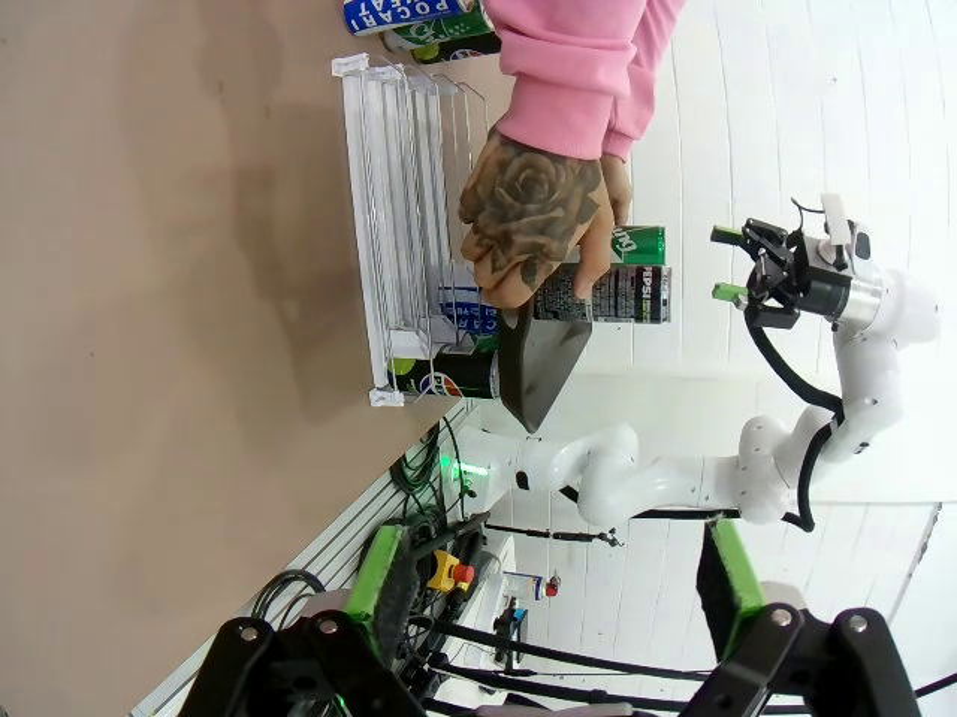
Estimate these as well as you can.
(1) what depth is the black can @ (453, 374) at
[a] 1.937 metres
[b] 0.569 metres
[c] 3.573 metres
[d] 1.050 metres
Solution: b
(2) For a 0.08 metres opening, is the black can @ (453, 374) narrow enough?
[a] No
[b] Yes
Solution: b
(3) What's the z-distance of the white rack @ (416, 126) from the camera?
[a] 0.637 metres
[b] 1.156 metres
Solution: a
